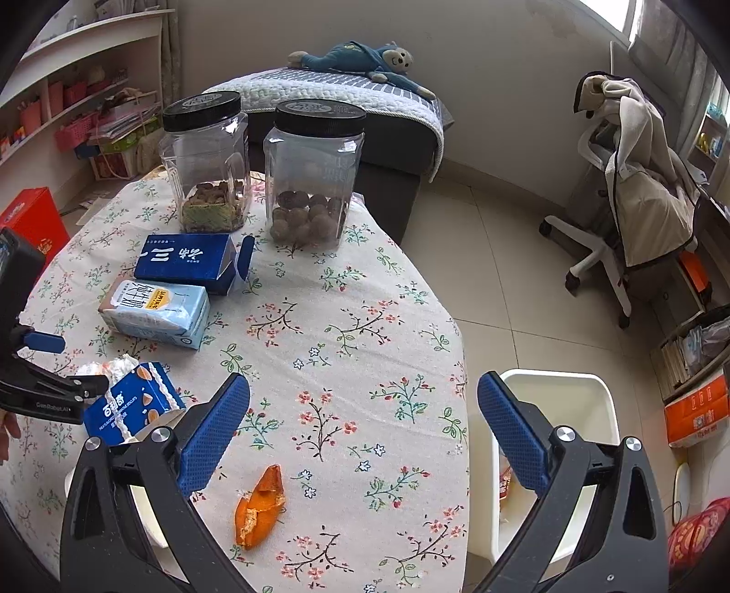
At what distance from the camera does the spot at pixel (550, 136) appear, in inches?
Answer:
34.2 in
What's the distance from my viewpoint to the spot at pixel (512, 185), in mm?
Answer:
1089 mm
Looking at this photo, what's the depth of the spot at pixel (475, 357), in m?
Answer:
0.593 m
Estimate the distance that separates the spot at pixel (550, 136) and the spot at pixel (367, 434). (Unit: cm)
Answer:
130.9 cm
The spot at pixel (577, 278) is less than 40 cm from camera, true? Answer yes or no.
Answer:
No
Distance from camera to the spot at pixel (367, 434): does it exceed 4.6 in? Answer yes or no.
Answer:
Yes
